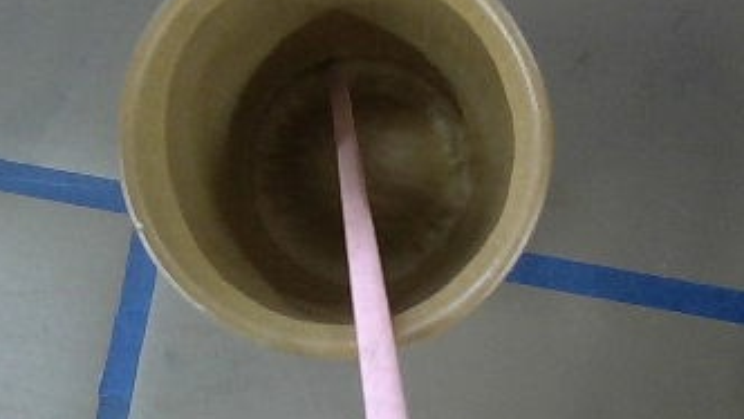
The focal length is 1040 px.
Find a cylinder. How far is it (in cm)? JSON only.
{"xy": [229, 146], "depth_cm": 27.0}
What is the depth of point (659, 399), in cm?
31.7
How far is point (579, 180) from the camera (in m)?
0.318
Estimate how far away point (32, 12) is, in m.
0.330
